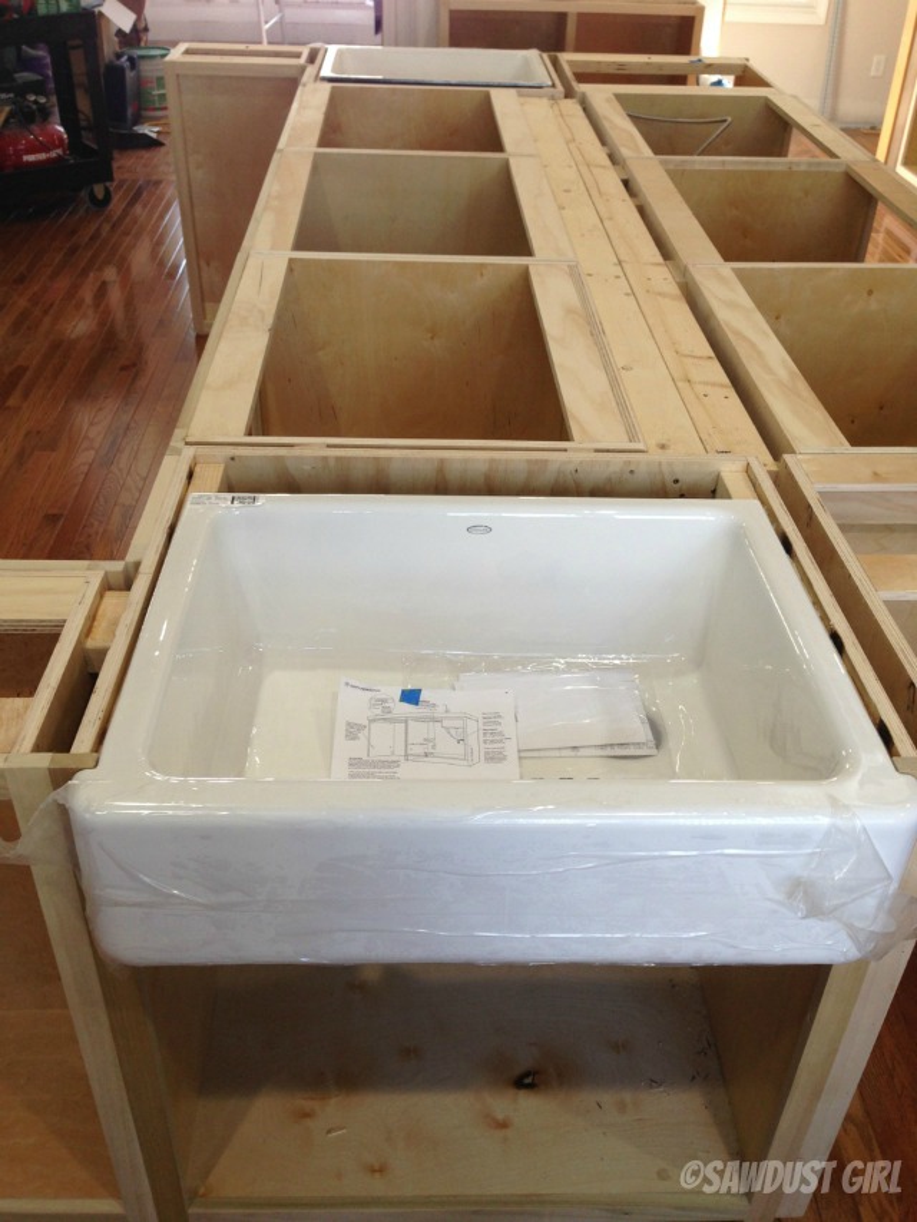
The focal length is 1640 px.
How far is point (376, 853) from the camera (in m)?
2.15
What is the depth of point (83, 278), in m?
5.02
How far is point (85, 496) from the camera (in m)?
3.87
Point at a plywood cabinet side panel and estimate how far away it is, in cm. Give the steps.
Pixel: (222, 169)
Edge pixels: (199, 330), (237, 72)
Span in the image = sqrt((237 - 199)^2 + (330 - 72)^2) = 261 px
True span ≈ 70.5 cm
Distance from the camera = focal length * true span / span in the image = 1640 * 70.5 / 261 = 443.0 cm
